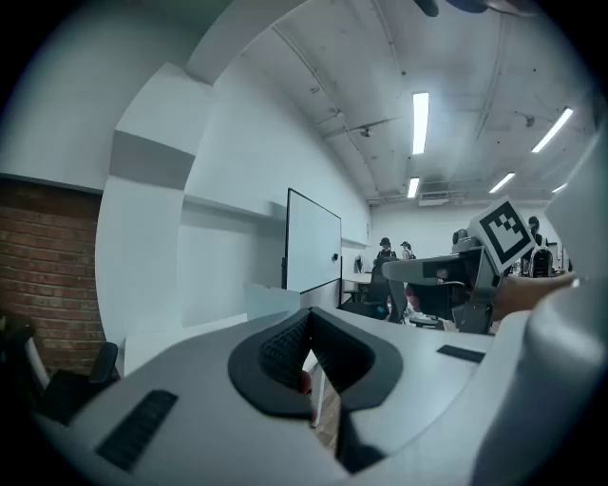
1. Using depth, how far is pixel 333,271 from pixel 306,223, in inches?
33.1 inches
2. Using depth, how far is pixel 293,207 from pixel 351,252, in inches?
100.1 inches
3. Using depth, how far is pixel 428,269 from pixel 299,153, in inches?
69.5 inches
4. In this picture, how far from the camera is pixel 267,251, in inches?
51.3 inches
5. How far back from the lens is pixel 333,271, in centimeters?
182.6 centimeters
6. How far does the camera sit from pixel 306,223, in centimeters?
132.2 centimeters
